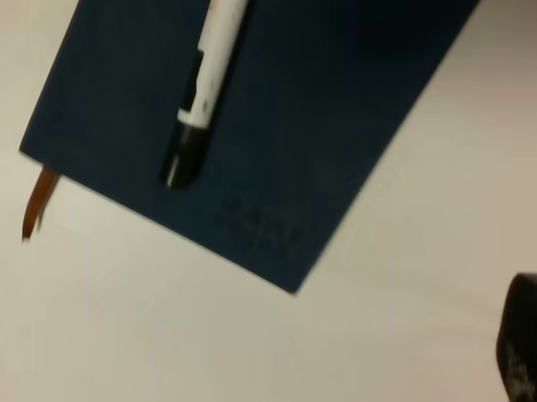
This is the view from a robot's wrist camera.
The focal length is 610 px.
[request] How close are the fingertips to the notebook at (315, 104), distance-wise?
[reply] 172 mm
